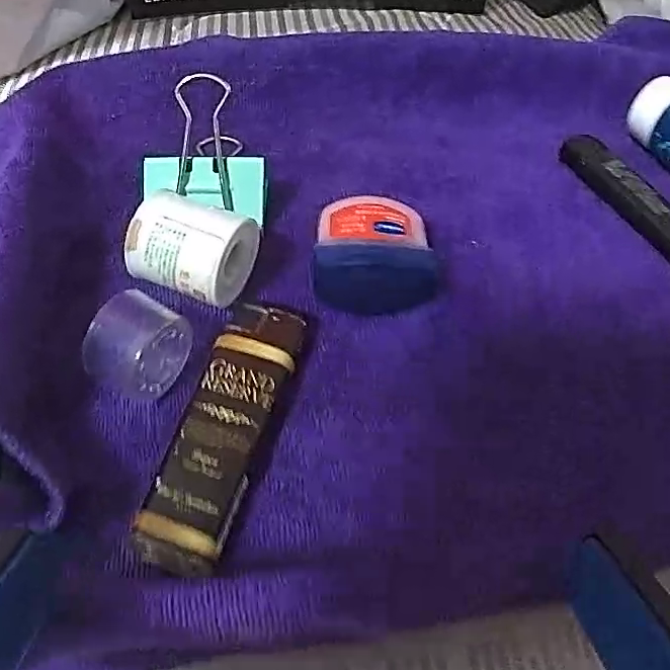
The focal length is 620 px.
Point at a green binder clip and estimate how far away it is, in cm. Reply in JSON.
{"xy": [212, 162], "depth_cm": 19.8}
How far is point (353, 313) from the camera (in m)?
0.190
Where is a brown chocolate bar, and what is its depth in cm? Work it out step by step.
Location: (217, 440)
Endpoints: (180, 423), (259, 455)
Apparent span = sqrt((259 - 180)^2 + (455 - 423)^2) = 85 px
True span: about 2.2 cm
Depth = focal length * true span / apparent span = 620 * 2.2 / 85 = 16.0 cm
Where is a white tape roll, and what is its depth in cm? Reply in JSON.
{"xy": [191, 248], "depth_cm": 16.9}
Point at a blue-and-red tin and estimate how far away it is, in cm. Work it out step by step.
Location: (375, 253)
Endpoints: (313, 255), (436, 255)
Apparent span = 436 - 313 = 123 px
True span: about 3.7 cm
Depth = focal length * true span / apparent span = 620 * 3.7 / 123 = 18.7 cm
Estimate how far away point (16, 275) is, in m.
0.162
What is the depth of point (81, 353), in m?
0.177
